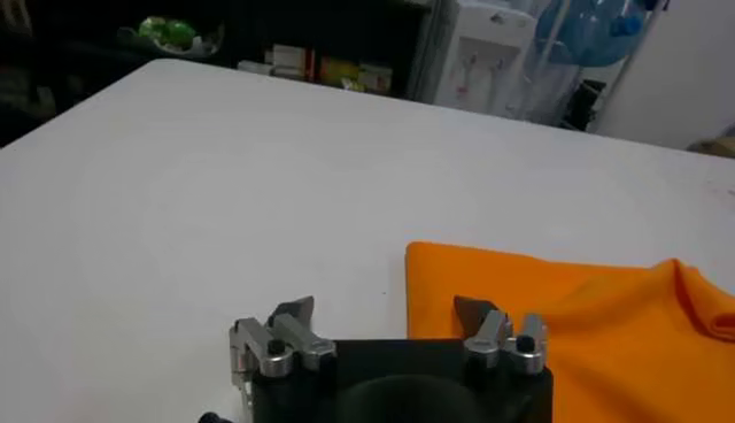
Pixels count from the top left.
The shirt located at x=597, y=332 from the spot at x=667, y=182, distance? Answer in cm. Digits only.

39.8

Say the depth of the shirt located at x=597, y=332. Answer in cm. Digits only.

26.3

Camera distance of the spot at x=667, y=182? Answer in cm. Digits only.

53.2

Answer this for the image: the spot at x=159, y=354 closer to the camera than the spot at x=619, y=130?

Yes

